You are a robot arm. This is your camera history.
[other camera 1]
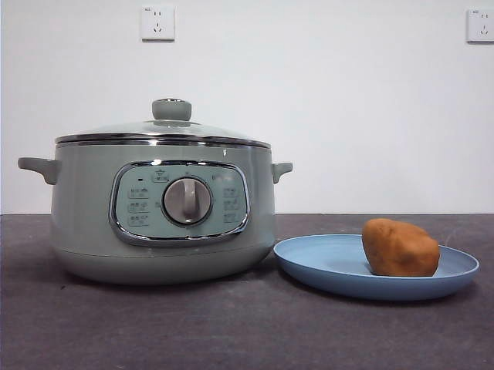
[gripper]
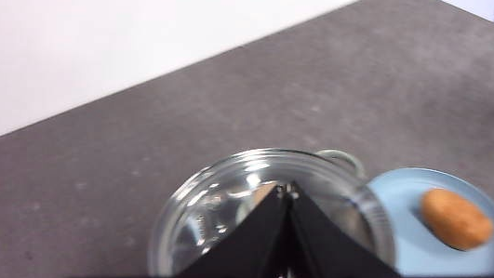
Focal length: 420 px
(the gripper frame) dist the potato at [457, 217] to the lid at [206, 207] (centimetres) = 31
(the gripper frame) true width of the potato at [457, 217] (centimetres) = 6
